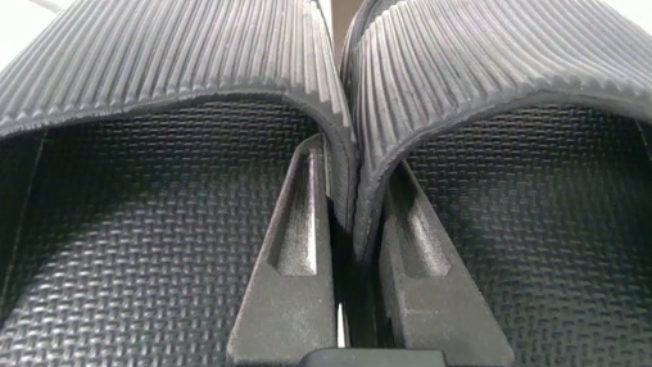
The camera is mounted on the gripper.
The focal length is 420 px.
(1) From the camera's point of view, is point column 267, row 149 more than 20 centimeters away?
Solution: no
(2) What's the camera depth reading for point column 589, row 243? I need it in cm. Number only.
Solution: 10.4
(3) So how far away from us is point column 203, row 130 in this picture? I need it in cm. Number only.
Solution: 11.3
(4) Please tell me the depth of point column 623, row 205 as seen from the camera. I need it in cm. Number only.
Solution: 10.8
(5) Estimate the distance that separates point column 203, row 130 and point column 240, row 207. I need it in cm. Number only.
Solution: 2.5
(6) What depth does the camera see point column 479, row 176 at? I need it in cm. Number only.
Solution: 11.2
